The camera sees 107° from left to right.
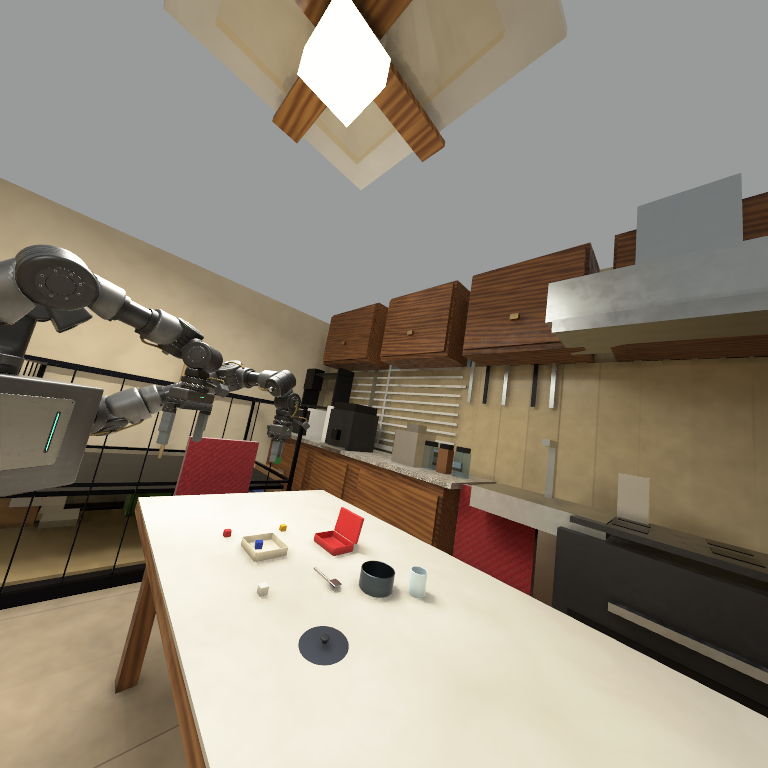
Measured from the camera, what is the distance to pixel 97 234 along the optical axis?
105.11 inches

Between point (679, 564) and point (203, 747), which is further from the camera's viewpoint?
point (679, 564)

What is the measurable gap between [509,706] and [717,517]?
5.780ft

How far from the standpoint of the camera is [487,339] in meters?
2.212

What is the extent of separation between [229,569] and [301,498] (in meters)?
0.863

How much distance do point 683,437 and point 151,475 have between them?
3.623 m

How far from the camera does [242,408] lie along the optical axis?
3.587m

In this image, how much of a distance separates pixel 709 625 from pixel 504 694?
933mm

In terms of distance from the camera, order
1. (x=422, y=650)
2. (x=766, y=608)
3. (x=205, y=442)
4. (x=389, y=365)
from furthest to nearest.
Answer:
(x=389, y=365)
(x=205, y=442)
(x=766, y=608)
(x=422, y=650)

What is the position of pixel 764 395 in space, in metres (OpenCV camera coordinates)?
(1.983, 0.060, 1.472)

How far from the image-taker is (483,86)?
1142mm

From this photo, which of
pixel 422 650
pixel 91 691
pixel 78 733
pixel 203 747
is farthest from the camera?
pixel 91 691

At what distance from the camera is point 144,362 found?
2917mm

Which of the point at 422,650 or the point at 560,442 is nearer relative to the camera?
the point at 422,650

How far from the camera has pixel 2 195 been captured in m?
2.290

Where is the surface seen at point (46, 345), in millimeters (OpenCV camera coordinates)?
(-2938, -335, 2460)

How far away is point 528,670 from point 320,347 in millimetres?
4120

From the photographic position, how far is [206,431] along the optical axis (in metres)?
3.313

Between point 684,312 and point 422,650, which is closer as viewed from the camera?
point 422,650

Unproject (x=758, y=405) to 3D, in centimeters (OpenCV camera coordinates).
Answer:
(196.0, 11.3, 147.9)

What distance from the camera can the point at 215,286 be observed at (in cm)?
336.1

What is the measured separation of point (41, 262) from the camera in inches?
19.01

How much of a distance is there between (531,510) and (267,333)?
3.560m
